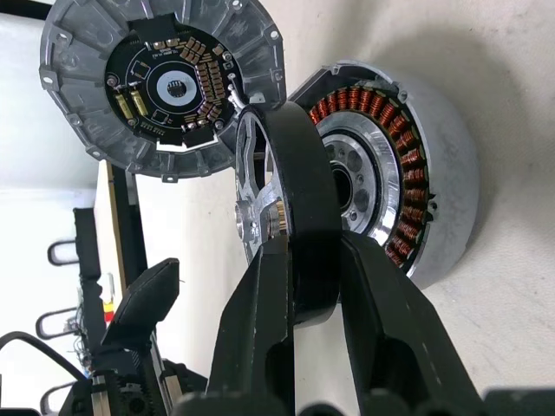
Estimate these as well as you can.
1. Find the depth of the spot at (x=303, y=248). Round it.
9 centimetres
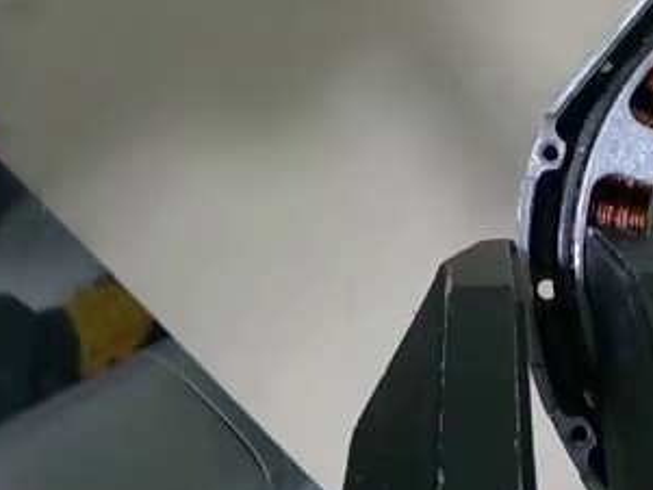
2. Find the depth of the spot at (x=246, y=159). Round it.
17 centimetres
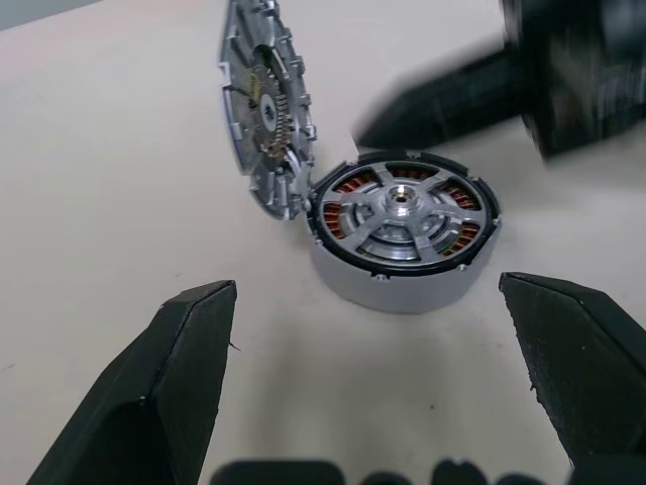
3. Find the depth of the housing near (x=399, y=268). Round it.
15 centimetres
